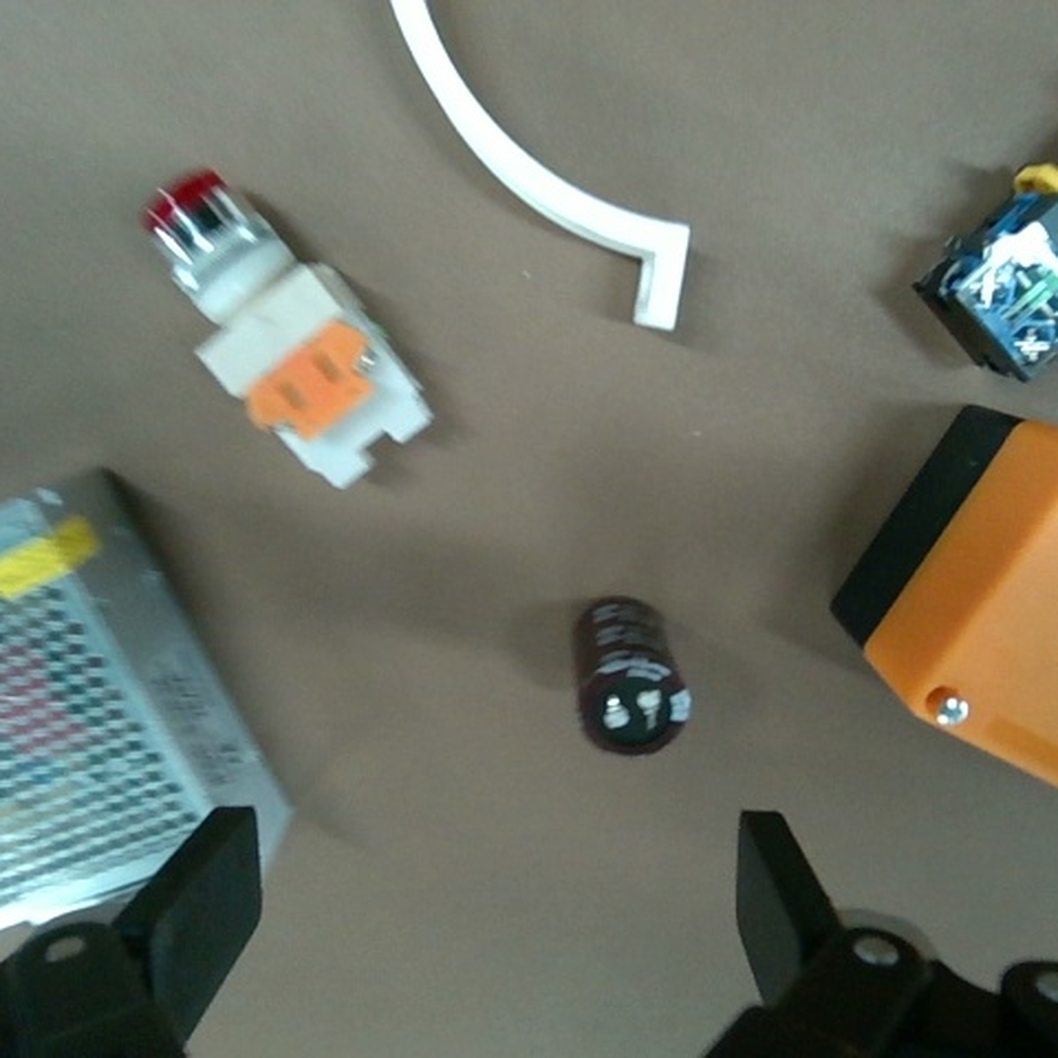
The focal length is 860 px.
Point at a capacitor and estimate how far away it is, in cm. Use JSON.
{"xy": [633, 677], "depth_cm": 22.4}
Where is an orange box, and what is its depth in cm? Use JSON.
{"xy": [1045, 607], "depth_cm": 20.0}
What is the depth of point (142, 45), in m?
0.22
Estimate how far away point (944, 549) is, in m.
0.22
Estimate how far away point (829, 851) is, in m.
0.29
